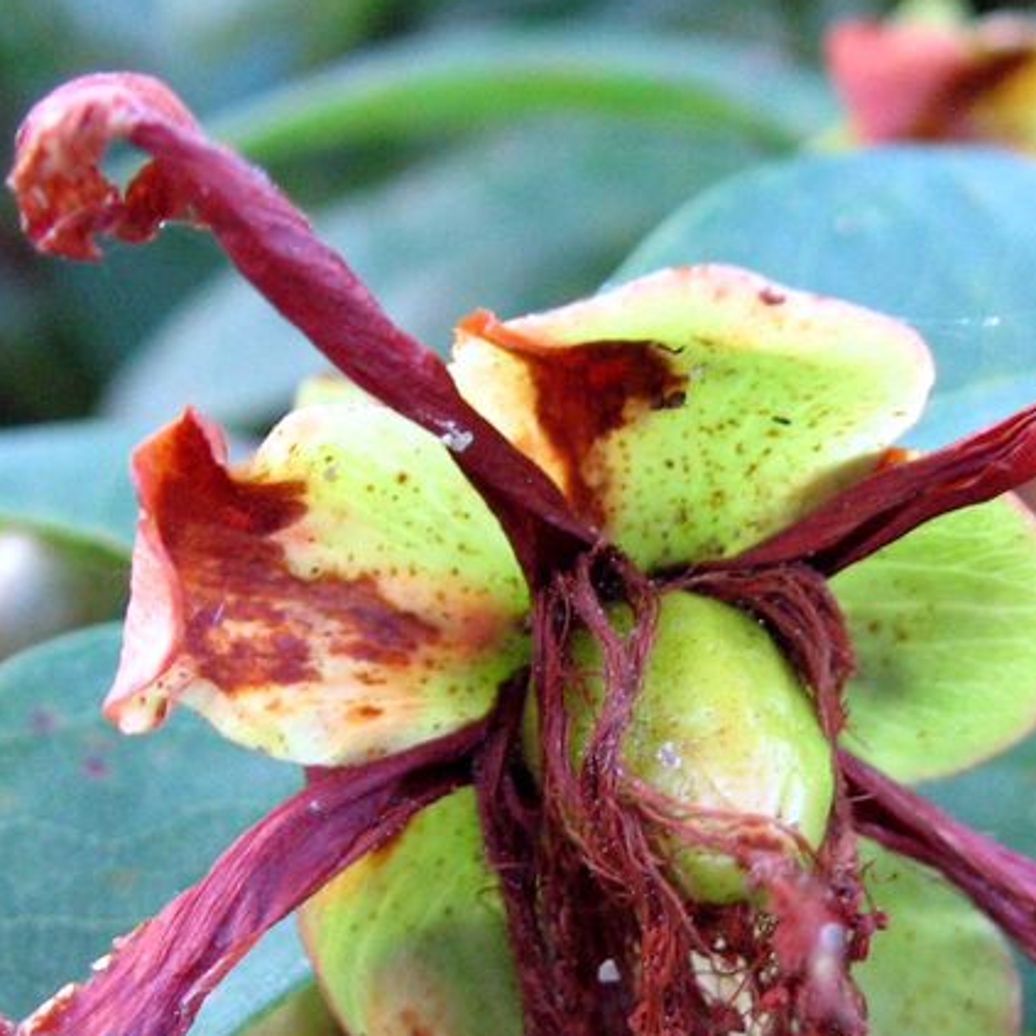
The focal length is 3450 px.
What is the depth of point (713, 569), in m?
0.161
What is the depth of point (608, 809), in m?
0.154
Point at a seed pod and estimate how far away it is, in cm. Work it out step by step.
Location: (713, 733)
Edges: (623, 615), (807, 843)
Size in pixels = √((807 − 623)² + (843 − 615)²) = 293 px
Actual size ≈ 1.3 cm
Distance from the camera = focal length × actual size / size in pixels = 3450 × 1.3 / 293 = 15.3 cm
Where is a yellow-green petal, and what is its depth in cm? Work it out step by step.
Location: (696, 405)
Edges: (471, 400), (922, 405)
Size in pixels = √((922 − 471)² + (405 − 400)²) = 451 px
Actual size ≈ 2.0 cm
Distance from the camera = focal length × actual size / size in pixels = 3450 × 2.0 / 451 = 15.3 cm
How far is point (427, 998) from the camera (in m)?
0.163
